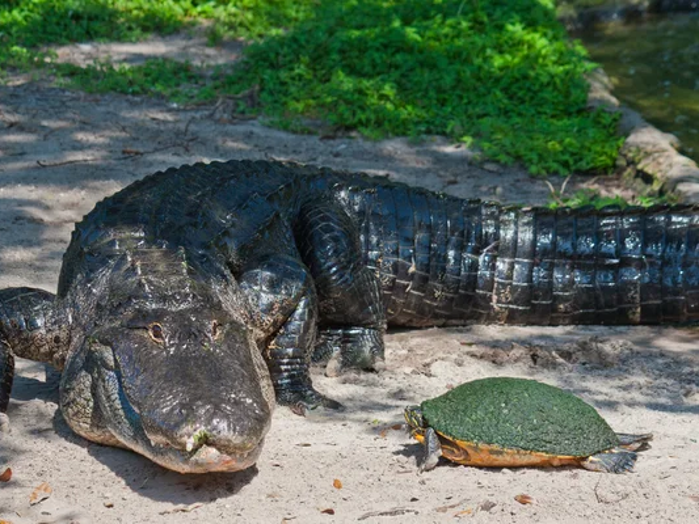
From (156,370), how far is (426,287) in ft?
7.86

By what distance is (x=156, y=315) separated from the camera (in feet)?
13.8

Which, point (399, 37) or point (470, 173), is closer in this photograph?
point (470, 173)

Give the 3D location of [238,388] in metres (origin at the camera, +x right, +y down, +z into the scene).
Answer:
(-0.43, 0.48, 3.90)

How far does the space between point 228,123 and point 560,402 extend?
5191 mm

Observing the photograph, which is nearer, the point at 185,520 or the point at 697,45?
the point at 185,520

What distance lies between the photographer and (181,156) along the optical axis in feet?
25.9

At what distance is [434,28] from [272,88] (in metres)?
1.94

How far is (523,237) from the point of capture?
5989 millimetres

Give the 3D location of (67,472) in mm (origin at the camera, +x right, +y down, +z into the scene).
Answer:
(-1129, 843, 4084)

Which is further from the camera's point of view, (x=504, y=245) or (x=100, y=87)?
(x=100, y=87)

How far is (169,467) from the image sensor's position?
3762 millimetres

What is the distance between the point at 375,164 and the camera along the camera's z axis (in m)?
8.08

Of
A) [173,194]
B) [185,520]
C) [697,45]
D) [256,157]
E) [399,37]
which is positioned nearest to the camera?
[185,520]

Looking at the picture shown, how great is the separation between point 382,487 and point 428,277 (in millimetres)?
2222

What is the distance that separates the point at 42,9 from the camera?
34.7 feet

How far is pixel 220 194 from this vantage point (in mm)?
5496

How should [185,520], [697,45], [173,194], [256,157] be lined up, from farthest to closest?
[697,45] → [256,157] → [173,194] → [185,520]

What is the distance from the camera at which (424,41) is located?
32.4ft

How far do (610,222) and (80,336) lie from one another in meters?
3.09

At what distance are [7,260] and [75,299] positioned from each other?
5.64 ft

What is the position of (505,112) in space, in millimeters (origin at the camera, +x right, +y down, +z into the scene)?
(1370, -1319, 9002)

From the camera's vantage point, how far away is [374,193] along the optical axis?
6.04 metres
